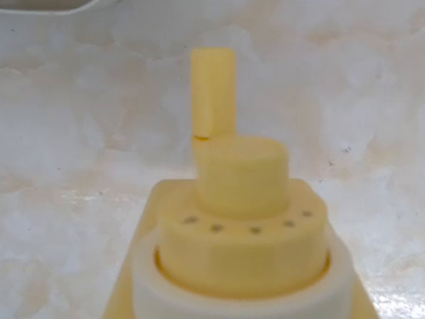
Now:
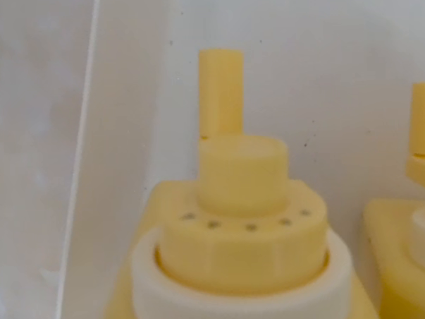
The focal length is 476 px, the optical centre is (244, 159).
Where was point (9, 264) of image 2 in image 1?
out of view
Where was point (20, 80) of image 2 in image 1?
out of view
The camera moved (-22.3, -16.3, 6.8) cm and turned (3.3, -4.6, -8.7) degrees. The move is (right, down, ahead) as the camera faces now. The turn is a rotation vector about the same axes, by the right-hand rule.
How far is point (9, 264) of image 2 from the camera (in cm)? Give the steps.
Same point in image 1: out of view, so can't triangulate
Depth by eye ≈ 18.5 cm
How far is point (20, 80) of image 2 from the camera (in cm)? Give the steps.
Same point in image 1: out of view, so can't triangulate
Depth by eye ≈ 17.8 cm
